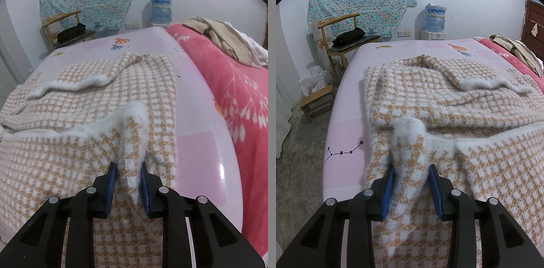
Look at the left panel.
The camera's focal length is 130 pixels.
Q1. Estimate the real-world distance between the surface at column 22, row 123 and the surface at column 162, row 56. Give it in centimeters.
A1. Approximately 27.1 cm.

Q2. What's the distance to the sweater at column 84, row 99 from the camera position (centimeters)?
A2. Approximately 17.9 cm.

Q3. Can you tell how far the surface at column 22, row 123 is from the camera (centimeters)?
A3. Approximately 15.0 cm.

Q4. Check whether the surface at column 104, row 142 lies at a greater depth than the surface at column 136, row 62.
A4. No.

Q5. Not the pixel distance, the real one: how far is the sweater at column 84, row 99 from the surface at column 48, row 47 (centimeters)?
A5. Approximately 188.5 cm.

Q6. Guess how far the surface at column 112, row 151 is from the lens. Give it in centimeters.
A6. Approximately 11.8 cm.

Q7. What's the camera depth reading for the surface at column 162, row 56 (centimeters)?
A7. Approximately 19.2 cm.

